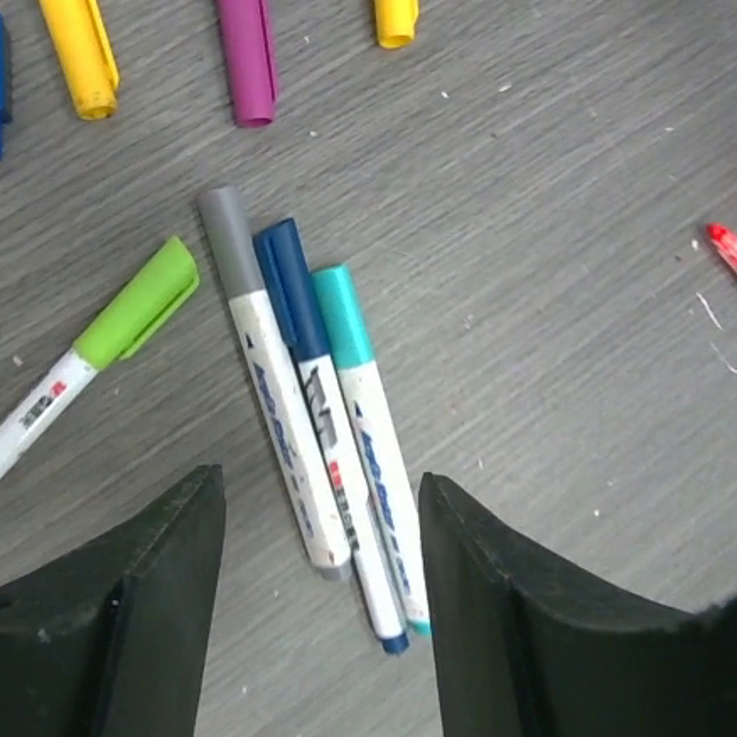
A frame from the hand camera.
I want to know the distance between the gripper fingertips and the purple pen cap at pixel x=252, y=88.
11.3 cm
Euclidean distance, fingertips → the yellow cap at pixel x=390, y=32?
13.7 cm
